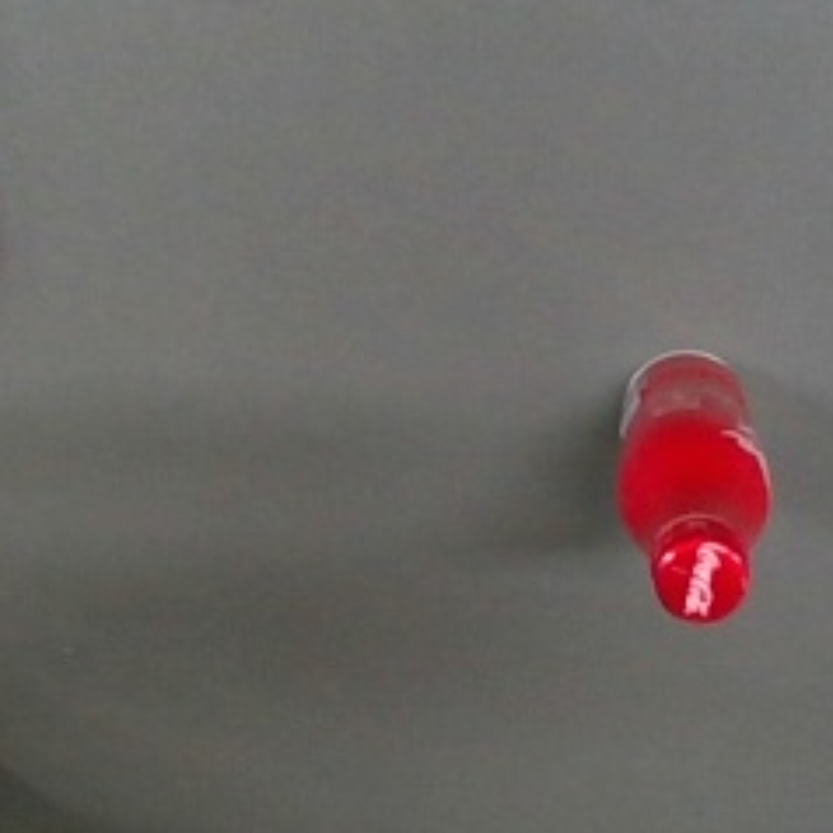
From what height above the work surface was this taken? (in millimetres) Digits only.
552
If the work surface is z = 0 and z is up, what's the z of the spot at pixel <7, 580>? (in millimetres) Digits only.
0
